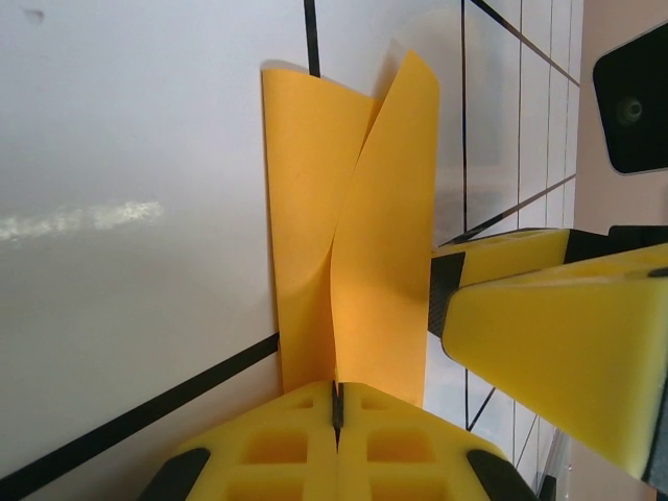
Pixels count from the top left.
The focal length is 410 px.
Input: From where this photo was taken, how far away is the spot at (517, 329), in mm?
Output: 80mm
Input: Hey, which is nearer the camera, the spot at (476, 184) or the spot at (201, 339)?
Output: the spot at (201, 339)
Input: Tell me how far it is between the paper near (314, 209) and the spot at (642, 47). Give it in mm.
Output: 120mm
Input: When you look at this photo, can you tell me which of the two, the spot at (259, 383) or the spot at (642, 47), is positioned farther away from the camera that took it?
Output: the spot at (642, 47)
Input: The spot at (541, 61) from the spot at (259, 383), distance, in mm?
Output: 308mm
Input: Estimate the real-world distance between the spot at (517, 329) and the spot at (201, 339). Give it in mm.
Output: 60mm
